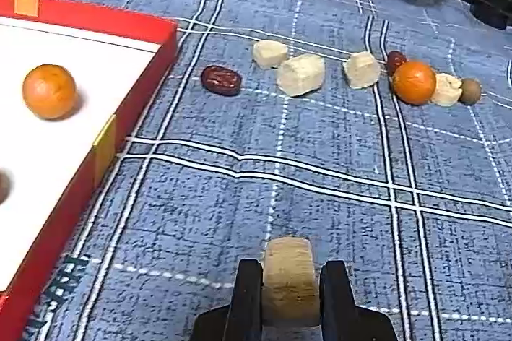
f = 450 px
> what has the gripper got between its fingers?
a pale beige chunk
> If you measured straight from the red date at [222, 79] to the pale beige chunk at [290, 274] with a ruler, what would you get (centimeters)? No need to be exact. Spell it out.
twenty centimetres
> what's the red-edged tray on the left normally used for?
holding things
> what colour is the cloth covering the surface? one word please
blue
